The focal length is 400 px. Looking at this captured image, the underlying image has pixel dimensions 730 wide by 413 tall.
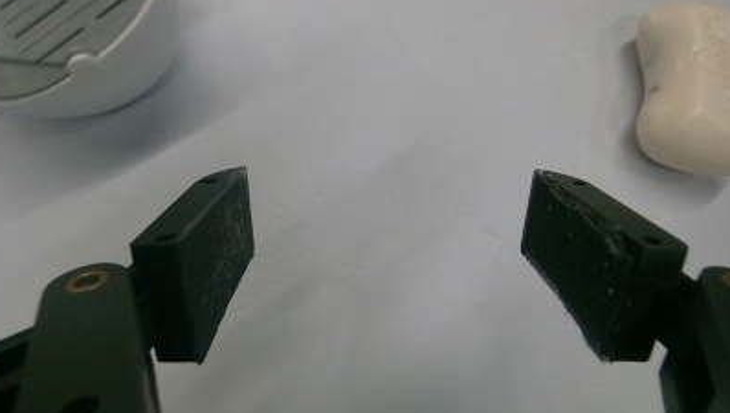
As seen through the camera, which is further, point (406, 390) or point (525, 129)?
point (525, 129)

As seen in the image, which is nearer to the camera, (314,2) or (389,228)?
(389,228)

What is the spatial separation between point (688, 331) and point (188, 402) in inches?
5.62

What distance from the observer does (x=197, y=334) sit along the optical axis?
77 millimetres

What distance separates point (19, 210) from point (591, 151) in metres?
0.249

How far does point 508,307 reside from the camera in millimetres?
161

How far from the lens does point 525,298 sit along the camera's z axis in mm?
163

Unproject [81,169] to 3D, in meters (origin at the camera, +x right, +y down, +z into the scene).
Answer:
(-0.116, -0.015, 0.162)

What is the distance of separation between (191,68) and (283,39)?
4.6 cm

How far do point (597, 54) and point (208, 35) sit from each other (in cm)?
20.4

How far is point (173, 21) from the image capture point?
0.499 feet

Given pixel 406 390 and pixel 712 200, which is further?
pixel 712 200

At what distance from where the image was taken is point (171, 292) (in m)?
0.073

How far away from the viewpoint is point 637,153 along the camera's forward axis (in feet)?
0.641

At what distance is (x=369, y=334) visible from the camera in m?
0.151

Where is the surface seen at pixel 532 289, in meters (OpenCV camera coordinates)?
(0.069, 0.034, 0.164)

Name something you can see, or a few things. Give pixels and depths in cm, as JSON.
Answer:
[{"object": "soap", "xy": [699, 87], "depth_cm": 17.5}, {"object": "dish", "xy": [77, 41], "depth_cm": 14.6}]

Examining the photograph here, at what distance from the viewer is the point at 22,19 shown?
15.4 cm
